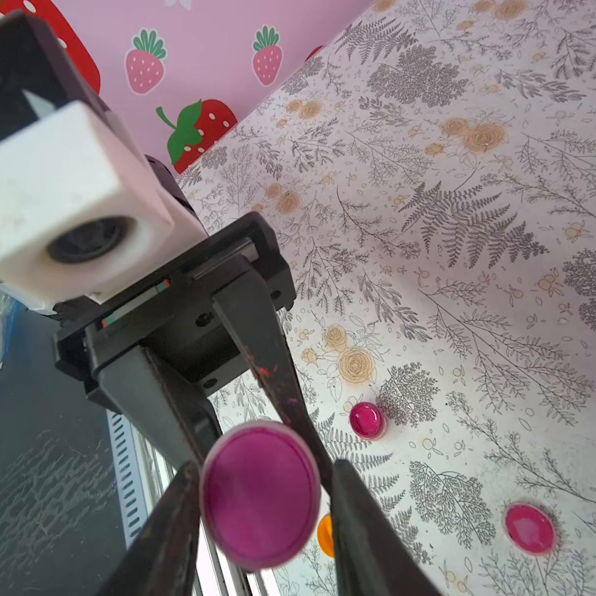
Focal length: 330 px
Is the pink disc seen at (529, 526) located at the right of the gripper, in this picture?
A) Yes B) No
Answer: A
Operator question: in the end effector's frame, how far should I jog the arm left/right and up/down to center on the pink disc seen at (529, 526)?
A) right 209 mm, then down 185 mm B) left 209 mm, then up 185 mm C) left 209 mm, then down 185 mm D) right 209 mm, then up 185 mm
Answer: A
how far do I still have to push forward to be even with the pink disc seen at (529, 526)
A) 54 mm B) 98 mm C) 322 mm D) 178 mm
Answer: B
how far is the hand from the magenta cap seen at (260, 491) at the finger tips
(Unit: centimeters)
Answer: 0.7 cm
